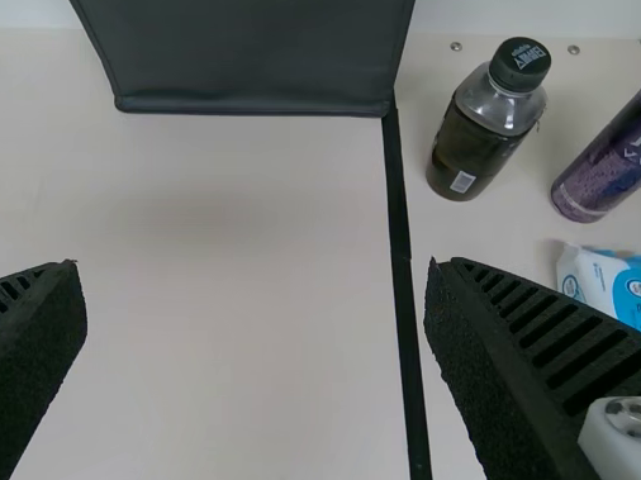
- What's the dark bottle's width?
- approx. 6.9 centimetres
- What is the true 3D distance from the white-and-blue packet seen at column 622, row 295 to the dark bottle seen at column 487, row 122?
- approx. 19.1 centimetres
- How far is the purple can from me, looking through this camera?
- approx. 39.7 centimetres
